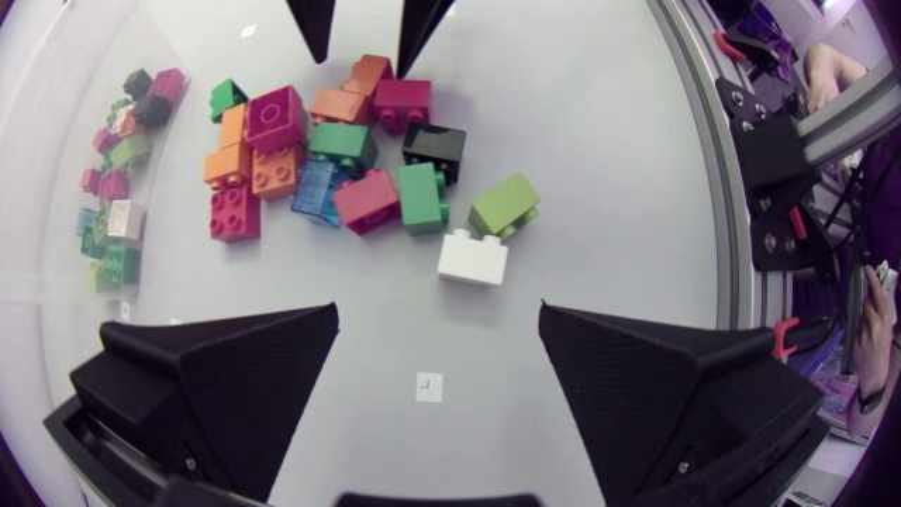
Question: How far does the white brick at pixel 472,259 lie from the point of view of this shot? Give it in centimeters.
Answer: ~15.3 centimeters

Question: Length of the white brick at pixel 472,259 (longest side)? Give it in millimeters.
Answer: ~32 millimeters

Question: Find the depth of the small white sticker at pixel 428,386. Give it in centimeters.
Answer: ~17.0 centimeters

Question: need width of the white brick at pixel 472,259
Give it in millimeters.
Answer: ~20 millimeters

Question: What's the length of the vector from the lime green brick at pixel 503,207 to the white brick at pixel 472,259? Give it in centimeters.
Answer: ~3.0 centimeters

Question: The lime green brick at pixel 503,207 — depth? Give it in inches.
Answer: ~6.2 inches

